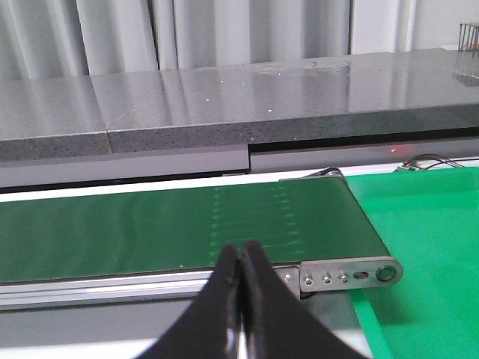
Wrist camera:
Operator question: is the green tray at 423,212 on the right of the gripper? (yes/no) yes
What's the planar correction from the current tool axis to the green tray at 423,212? To line the gripper up with the green tray at 423,212 in its own frame, it should move 229 millimeters to the right and 143 millimeters down.
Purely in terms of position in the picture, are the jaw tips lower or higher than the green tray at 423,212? In the picture, the jaw tips appear lower than the green tray at 423,212.
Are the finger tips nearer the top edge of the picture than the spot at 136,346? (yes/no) Yes.
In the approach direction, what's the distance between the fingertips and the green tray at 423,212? The remaining forward travel before the fingers are even with the green tray at 423,212 is 324 millimeters.
